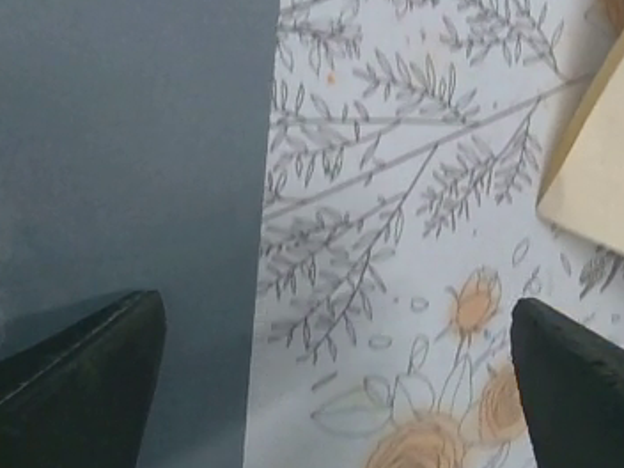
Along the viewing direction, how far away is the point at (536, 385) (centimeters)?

12.8 cm

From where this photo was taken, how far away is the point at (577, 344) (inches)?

4.4 in

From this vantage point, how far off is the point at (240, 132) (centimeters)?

15.7 cm

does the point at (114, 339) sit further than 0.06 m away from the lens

Yes

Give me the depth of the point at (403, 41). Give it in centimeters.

17.4 cm

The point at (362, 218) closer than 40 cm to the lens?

Yes

